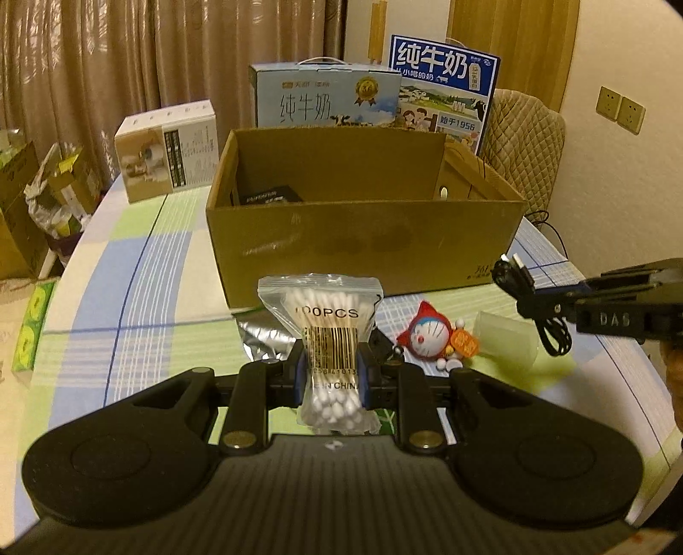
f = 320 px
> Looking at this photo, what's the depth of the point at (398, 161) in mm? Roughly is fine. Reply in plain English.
That's 471 millimeters.
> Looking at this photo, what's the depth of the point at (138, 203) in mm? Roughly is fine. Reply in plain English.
That's 482 millimeters.
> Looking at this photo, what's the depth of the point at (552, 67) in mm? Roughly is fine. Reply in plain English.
That's 640 millimeters.
